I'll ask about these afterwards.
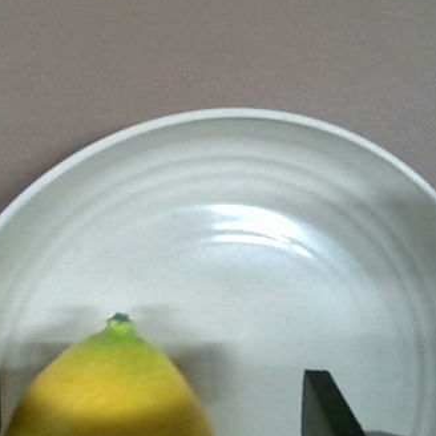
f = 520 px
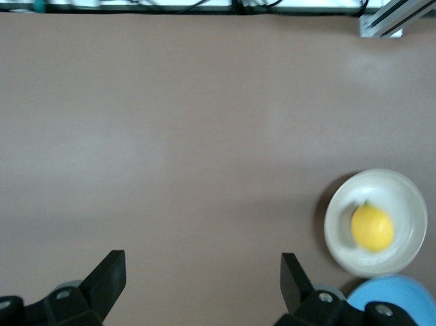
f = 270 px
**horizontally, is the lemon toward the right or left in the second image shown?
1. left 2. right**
2

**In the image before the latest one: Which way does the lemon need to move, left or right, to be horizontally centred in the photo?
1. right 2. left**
1

